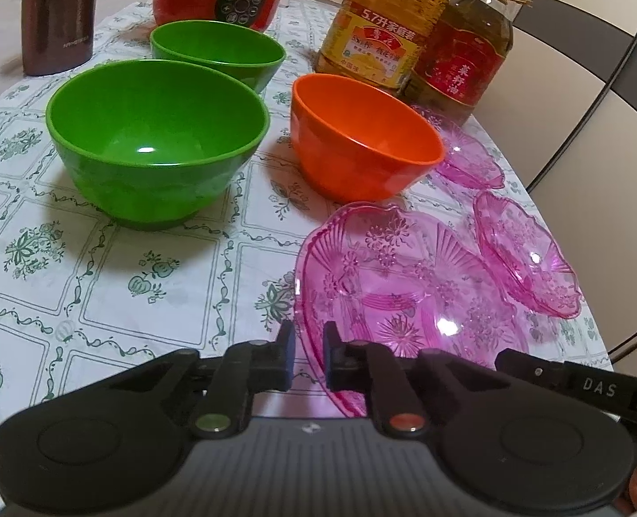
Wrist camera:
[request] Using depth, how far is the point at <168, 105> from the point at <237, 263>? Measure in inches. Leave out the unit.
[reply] 5.8
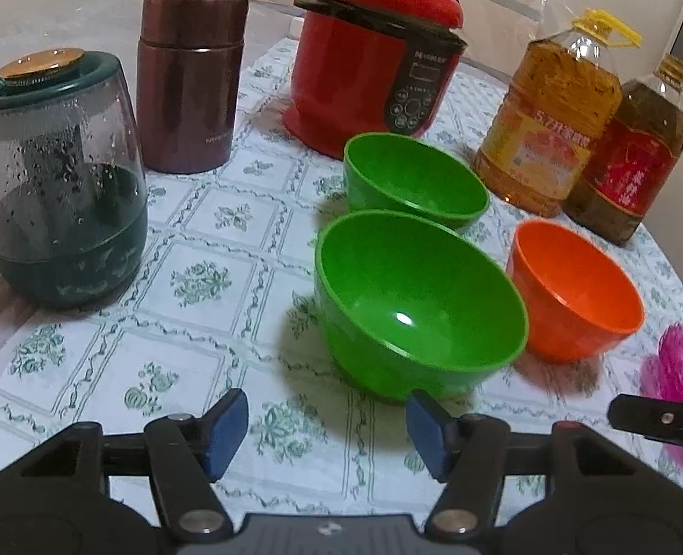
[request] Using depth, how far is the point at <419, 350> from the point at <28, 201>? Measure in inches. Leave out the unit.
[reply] 11.2
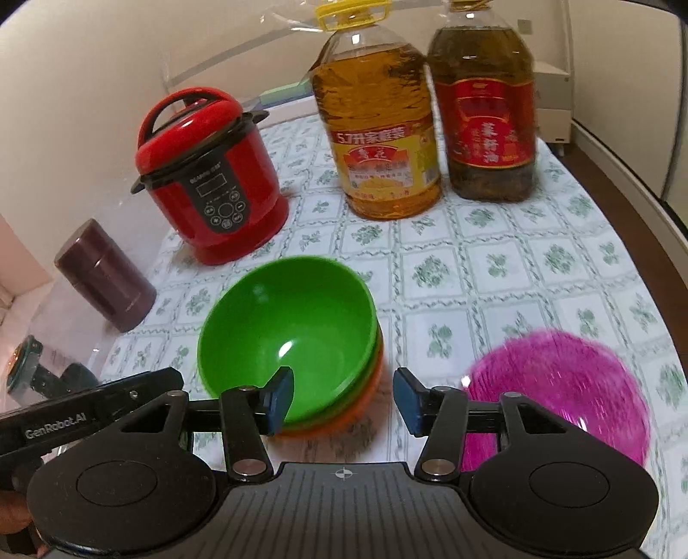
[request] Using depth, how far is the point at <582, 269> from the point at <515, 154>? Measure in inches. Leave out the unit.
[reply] 7.4
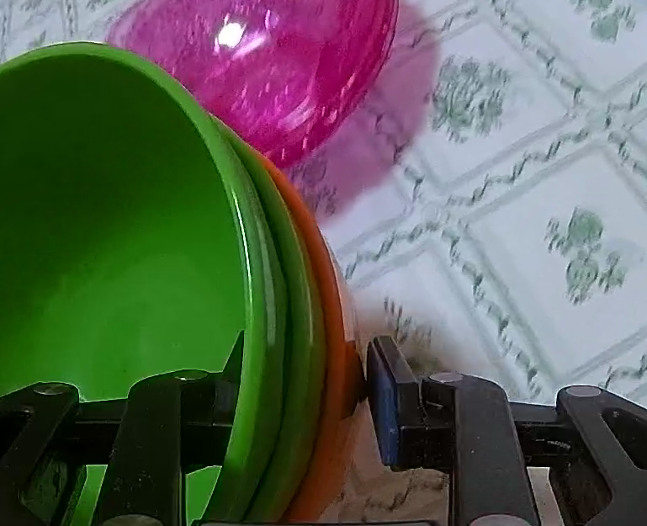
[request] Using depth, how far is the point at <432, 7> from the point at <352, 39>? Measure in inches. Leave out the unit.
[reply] 2.6
